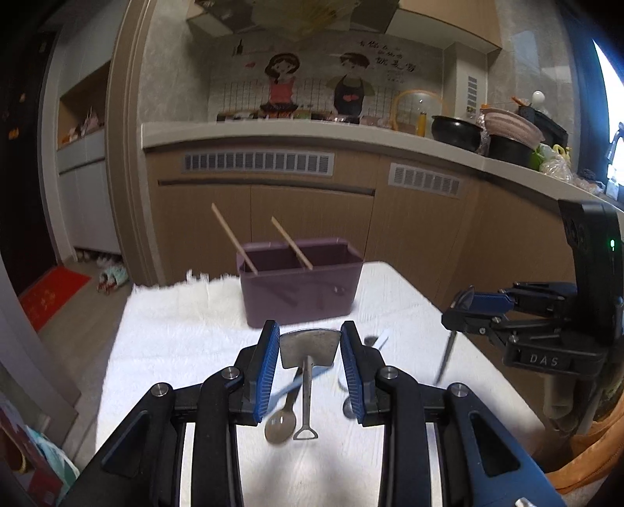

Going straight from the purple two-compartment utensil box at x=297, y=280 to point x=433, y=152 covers 0.68 m.
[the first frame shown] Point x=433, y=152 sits 0.67 m from the camera.
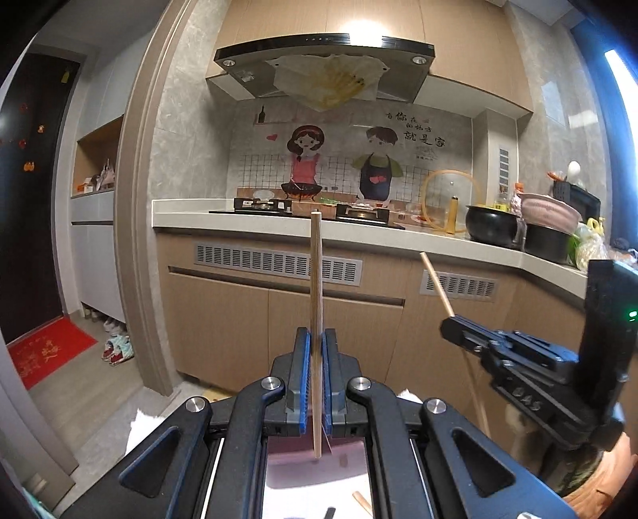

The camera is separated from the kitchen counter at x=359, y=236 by 0.69 m.
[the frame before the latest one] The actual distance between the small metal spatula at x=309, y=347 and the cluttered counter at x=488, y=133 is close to 1.04 m.
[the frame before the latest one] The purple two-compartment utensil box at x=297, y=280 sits 0.34 m from the camera.
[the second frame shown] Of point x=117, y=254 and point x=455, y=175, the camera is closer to point x=117, y=254.
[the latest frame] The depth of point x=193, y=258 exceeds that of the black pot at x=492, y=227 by 0.13 m.
